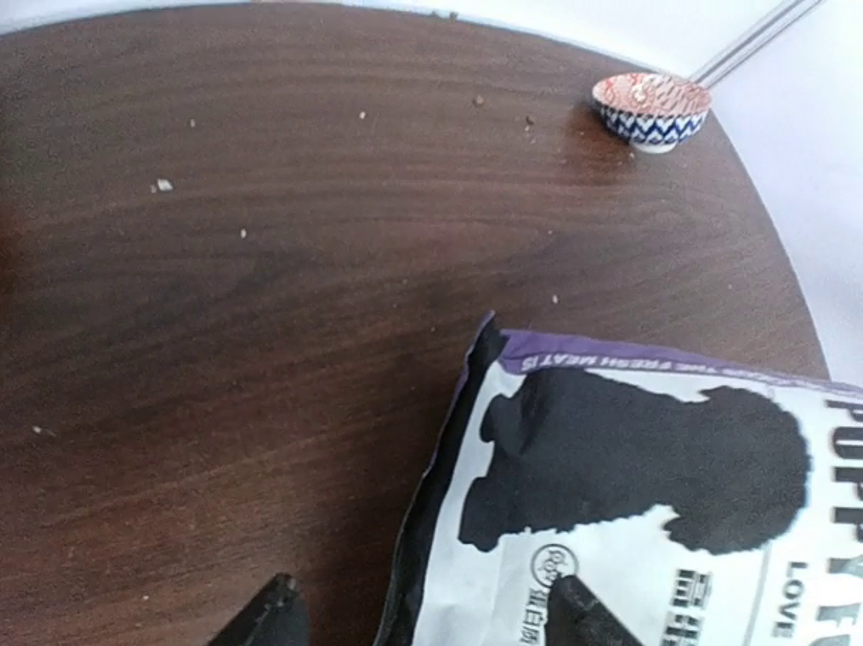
### Relative to my gripper, is the bag at [669, 478] on the left or the right? Return JSON.
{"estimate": "right"}

### Along the tool's pointing axis, how far past the tip is the bag at [669, 478] (centimeters)? Return JSON.
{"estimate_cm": 6.0}

